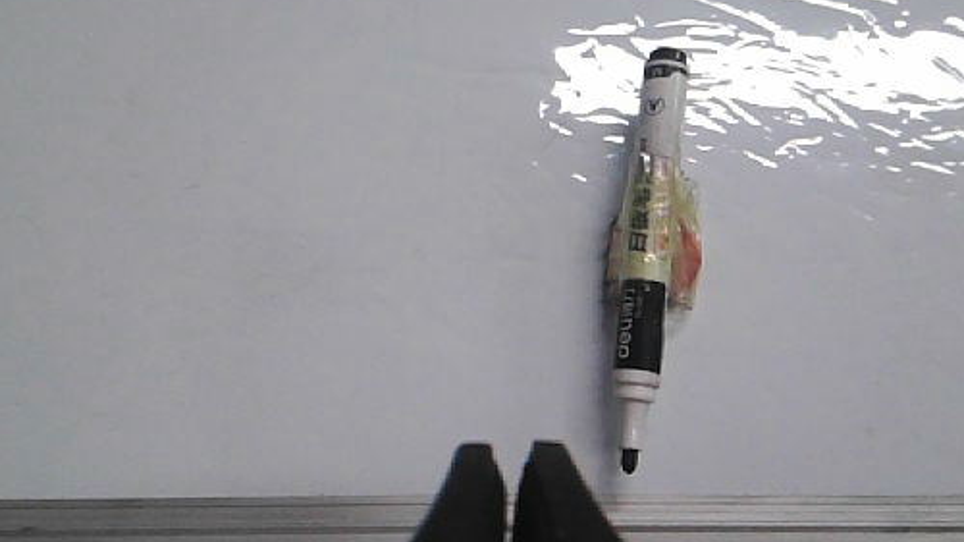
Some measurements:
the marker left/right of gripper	right
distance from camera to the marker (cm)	29
